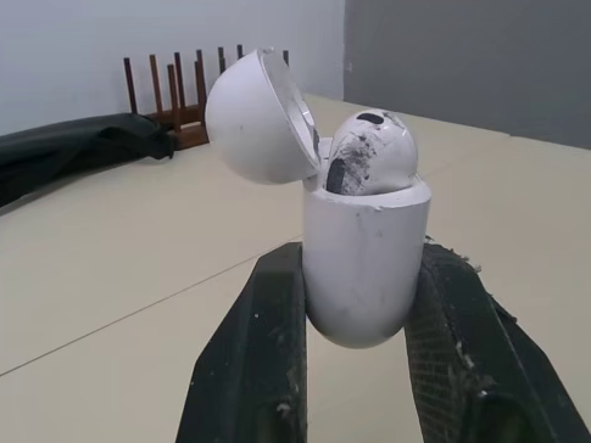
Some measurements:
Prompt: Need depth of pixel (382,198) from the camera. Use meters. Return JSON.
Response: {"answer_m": 0.072}

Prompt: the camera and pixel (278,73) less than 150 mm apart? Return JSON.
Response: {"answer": true}

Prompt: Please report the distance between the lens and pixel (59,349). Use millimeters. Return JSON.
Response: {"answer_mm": 254}

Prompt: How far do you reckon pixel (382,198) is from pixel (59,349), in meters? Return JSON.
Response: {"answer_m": 0.238}

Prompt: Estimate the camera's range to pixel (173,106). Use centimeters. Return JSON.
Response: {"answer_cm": 59.8}

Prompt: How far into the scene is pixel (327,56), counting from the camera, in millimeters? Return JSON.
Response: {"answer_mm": 889}

